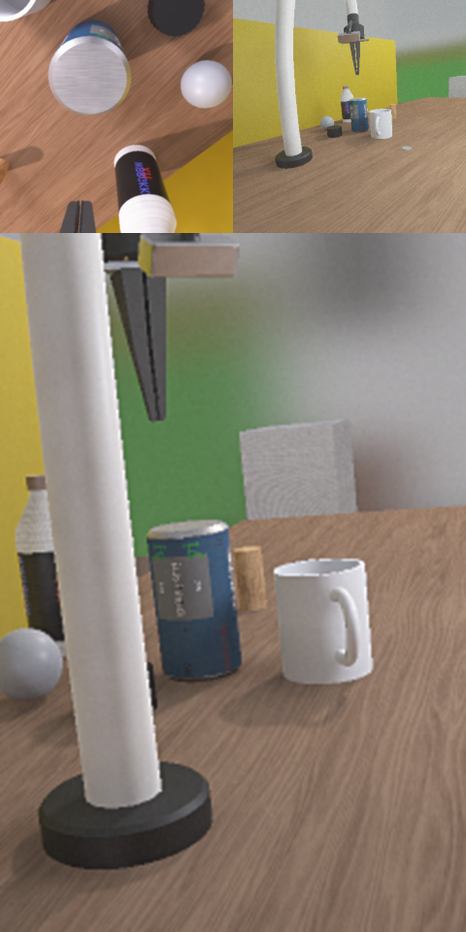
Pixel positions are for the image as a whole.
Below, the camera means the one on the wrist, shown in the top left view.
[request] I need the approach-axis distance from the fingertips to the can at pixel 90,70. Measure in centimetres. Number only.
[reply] 8.7
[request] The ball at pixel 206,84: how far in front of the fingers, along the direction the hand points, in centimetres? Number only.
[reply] 15.4
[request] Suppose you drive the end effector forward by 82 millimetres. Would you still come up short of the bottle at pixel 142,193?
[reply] yep
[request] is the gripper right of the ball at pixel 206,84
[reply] nope
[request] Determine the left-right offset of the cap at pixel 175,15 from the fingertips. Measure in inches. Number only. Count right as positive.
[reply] +3.6
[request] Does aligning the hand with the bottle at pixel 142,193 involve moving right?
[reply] yep
